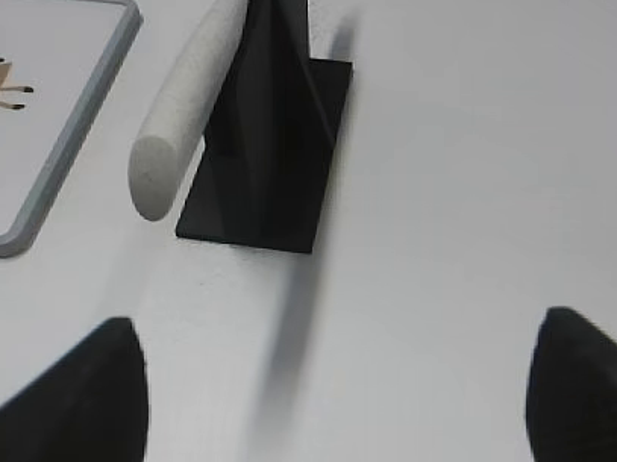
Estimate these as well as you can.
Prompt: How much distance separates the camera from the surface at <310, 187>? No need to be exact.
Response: Around 45 cm.

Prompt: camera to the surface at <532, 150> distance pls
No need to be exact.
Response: It's roughly 47 cm from the lens.

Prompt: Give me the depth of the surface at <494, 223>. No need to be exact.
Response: About 43 cm from the camera.

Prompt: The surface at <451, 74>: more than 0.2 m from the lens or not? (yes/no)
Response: yes

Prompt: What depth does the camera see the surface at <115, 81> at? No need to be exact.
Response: It's about 51 cm away.

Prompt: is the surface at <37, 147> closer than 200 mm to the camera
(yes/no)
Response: no

